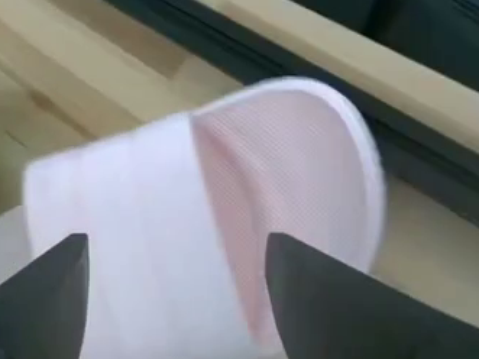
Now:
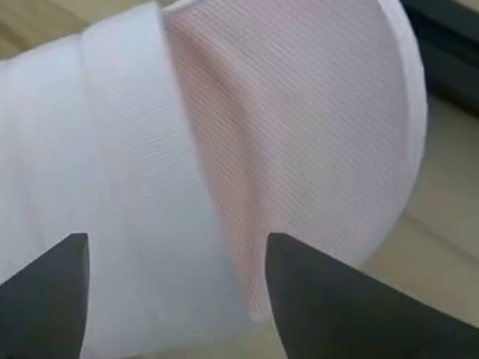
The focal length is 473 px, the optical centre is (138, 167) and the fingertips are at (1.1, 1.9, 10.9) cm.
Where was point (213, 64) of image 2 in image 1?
[229, 155]
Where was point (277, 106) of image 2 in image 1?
[274, 189]
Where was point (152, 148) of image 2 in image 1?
[182, 217]
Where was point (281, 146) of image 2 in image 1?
[278, 219]
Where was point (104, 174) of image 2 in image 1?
[147, 236]
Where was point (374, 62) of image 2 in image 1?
[342, 163]
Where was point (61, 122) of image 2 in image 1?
[118, 197]
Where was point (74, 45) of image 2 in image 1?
[129, 140]
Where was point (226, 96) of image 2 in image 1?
[237, 180]
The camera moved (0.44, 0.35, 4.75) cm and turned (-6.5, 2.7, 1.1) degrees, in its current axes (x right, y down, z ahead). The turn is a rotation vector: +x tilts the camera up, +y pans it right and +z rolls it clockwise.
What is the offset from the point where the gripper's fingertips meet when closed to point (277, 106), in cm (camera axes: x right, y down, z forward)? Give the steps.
Same point in image 1: (274, 189)
Lens distortion: small
With the camera's turn undone = (274, 189) rotated by (6.5, -2.7, -1.1) degrees = (250, 133)
Parallax in x = 250 - 277 = -27 px
Pixels from centre = 250 - 138 = 112 px
Depth = (focal length · move right - pixels from centre · move ahead) / parallax = (473 · 0.44 - 112 · 4.75) / (-27) = (208.12 - 532) / (-27) = -323.88 / (-27) = 12.0 cm
Right of the camera = (x - centre x) · depth / focal length = (277 - 138) · 12.0 / 473 = 3.5 cm
Down from the camera = (y - centre y) · depth / focal length = (106 - 167) · 12.0 / 473 = -1.5 cm
Offset = (right, down, depth) - fingertips = (3.5, -1.5, 12.0) - (1.1, 1.9, 10.9) = (2.4, -3.4, 1.1) cm
Between the fingers? no
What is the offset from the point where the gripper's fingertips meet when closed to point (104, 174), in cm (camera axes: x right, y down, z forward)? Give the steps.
Same point in image 1: (147, 236)
Lens distortion: small
With the camera's turn undone = (147, 236) rotated by (6.5, -2.7, -1.1) degrees = (126, 182)
Parallax in x = 126 - 104 = 22 px
Pixels from centre = 126 - 138 = -12 px
Depth = (focal length · move right - pixels from centre · move ahead) / parallax = (473 · 0.44 - (-12) · 4.75) / 22 = (208.12 - (-57)) / 22 = 265.12 / 22 = 12.1 cm
Right of the camera = (x - centre x) · depth / focal length = (104 - 138) · 12.1 / 473 = -0.9 cm
Down from the camera = (y - centre y) · depth / focal length = (174 - 167) · 12.1 / 473 = 0.2 cm
Offset = (right, down, depth) - fingertips = (-0.9, 0.2, 12.1) - (1.1, 1.9, 10.9) = (-2.0, -1.7, 1.2) cm
Between the fingers? no
